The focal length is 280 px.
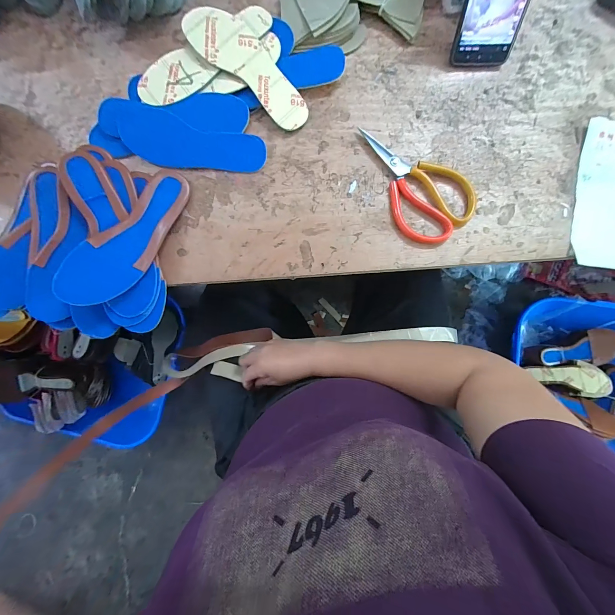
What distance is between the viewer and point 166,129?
1.311 feet

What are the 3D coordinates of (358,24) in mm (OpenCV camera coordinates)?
(76, -419, 415)

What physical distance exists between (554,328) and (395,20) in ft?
3.420

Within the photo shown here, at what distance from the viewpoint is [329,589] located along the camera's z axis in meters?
0.147

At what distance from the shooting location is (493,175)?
1.247 ft

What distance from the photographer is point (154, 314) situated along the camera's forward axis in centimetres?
37.8

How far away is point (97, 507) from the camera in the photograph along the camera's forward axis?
1.068 meters

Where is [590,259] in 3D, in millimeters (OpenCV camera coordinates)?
(347, -59, 344)

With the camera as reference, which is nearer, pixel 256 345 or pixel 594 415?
pixel 256 345

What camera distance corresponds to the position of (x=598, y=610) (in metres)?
0.121

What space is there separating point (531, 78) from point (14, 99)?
78.2 cm

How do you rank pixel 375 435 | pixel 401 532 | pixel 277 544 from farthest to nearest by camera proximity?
1. pixel 375 435
2. pixel 277 544
3. pixel 401 532

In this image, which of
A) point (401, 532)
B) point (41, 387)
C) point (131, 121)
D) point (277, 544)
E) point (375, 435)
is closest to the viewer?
point (401, 532)

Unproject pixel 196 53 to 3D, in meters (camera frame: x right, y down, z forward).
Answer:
(-0.157, -0.358, 0.395)

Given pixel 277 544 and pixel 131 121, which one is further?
pixel 131 121

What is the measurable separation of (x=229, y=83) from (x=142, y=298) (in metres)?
0.325

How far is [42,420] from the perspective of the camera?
35.35 inches

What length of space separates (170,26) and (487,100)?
495 mm

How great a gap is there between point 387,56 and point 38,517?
179.0 cm

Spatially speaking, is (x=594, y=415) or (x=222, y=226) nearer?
(x=222, y=226)

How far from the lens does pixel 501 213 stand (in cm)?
37.4

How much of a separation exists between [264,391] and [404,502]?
0.325 m

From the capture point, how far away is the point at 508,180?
1.242ft
